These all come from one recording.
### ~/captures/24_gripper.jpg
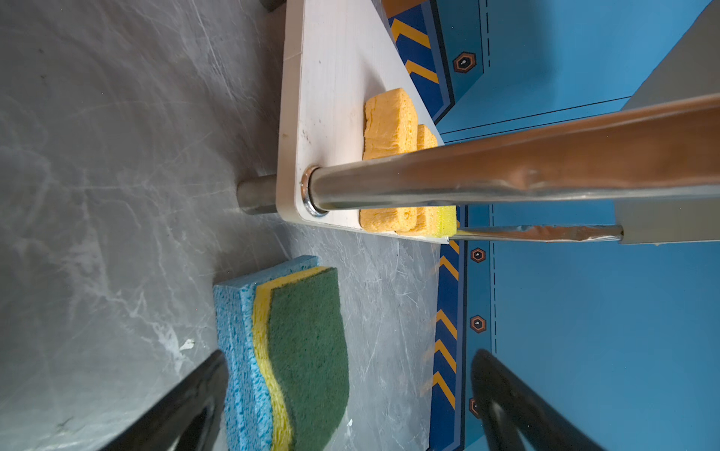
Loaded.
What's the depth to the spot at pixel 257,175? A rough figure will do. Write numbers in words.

twenty centimetres

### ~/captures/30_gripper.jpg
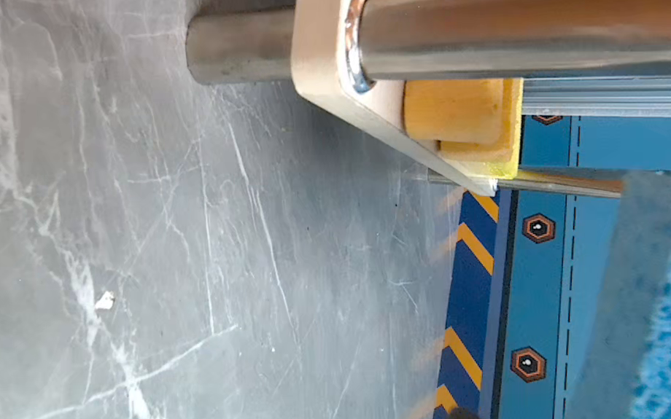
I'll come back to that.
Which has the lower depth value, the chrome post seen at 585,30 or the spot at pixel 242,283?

the chrome post seen at 585,30

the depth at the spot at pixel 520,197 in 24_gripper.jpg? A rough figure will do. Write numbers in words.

ten centimetres

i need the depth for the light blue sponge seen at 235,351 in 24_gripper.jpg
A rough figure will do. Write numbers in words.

sixteen centimetres

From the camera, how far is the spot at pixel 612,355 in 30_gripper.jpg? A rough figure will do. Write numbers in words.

seventeen centimetres

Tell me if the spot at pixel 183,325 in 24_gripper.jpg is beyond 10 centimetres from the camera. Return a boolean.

true

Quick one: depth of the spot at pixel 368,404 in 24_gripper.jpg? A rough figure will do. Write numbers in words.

thirty-six centimetres

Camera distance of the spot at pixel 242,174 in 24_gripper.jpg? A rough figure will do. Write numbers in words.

nineteen centimetres

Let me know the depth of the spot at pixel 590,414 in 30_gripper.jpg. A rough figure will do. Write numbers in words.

seventeen centimetres

